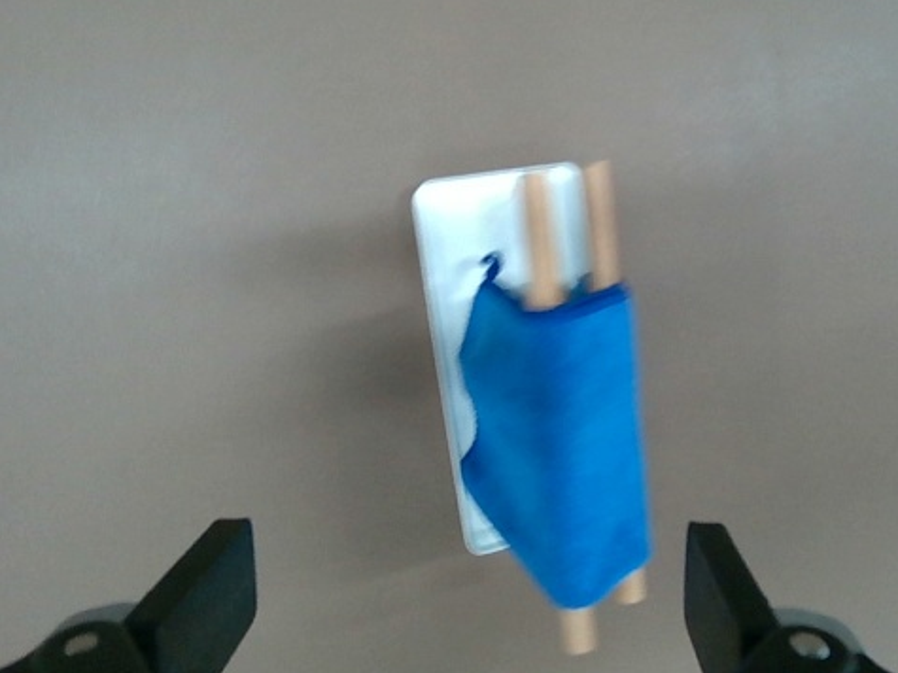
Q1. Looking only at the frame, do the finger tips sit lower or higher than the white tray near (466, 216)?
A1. Lower

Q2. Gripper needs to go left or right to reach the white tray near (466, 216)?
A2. Left

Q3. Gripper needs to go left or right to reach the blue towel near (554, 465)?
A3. Right

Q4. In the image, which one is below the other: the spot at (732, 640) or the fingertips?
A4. The spot at (732, 640)

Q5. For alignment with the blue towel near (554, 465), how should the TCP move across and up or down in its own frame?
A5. Right by 2.9 cm and down by 4.0 cm

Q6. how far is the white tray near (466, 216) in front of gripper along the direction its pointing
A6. ~30.1 cm

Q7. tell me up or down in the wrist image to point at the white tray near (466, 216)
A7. Up

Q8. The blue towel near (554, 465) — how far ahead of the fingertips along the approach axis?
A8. ~18.9 cm

